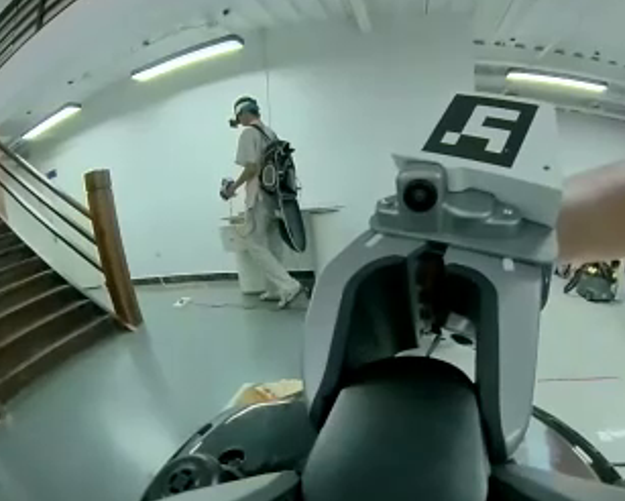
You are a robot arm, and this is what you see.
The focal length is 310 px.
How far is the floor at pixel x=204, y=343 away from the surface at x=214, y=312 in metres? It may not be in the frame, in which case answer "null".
0.56 m
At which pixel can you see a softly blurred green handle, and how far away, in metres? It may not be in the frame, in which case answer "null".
null
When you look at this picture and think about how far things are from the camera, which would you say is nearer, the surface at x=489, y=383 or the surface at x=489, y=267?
The surface at x=489, y=383
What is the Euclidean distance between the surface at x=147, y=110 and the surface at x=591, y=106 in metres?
5.97 m
